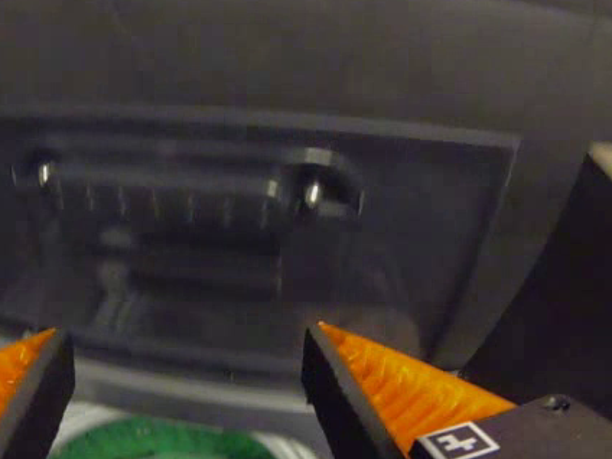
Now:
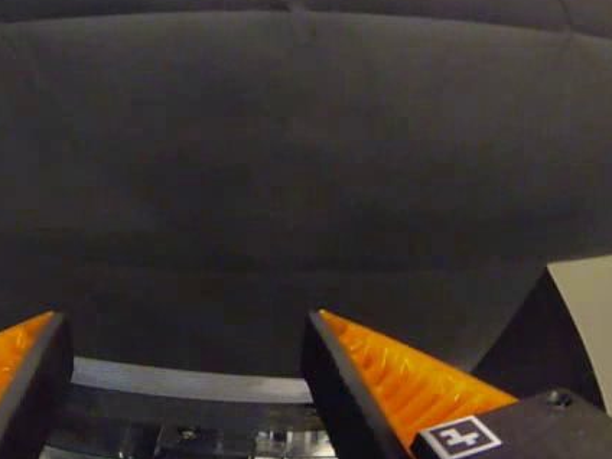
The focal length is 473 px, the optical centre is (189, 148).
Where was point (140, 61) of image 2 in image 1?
[215, 15]
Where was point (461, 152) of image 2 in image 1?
[496, 119]
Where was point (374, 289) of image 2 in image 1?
[409, 251]
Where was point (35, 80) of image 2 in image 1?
[114, 28]
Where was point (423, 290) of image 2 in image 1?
[454, 256]
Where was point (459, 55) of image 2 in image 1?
[497, 29]
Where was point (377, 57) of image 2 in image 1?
[426, 25]
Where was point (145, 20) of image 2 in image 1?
out of view
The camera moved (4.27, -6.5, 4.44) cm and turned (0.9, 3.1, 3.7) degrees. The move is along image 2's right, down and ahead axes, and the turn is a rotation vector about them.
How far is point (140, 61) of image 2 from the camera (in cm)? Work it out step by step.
In image 1: (215, 15)
Lens distortion: too large to triangulate
Depth ≈ 49.4 cm
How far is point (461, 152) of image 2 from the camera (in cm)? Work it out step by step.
In image 1: (496, 119)
Lens distortion: too large to triangulate
Depth ≈ 49.6 cm
